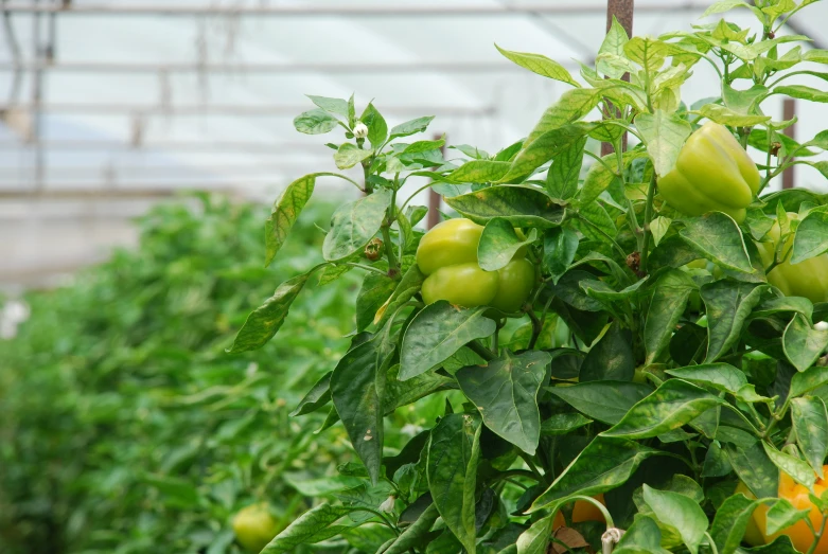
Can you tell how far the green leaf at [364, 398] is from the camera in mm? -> About 1111 millimeters.
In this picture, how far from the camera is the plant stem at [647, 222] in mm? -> About 1113 millimeters.
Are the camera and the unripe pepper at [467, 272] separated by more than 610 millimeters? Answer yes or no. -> Yes.
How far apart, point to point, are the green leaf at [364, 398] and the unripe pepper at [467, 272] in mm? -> About 132 millimeters.
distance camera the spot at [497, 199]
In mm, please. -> About 1089 millimeters.
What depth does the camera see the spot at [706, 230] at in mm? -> About 1057 millimeters.
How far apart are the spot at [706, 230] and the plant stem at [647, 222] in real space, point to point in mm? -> About 67 millimeters.
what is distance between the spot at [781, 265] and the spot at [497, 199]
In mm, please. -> About 238 millimeters.
